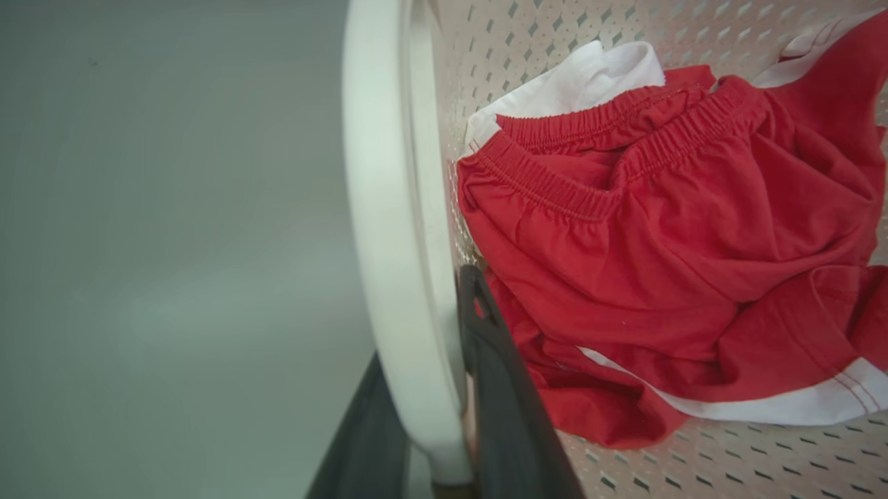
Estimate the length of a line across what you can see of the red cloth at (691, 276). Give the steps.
Actual size ≈ 18.3 cm
Edges: (668, 70), (708, 419)
Size in pixels = √((708 − 668)² + (419 − 70)²) = 351 px
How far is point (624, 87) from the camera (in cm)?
17.5
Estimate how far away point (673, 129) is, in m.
0.153
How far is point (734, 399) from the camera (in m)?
0.152
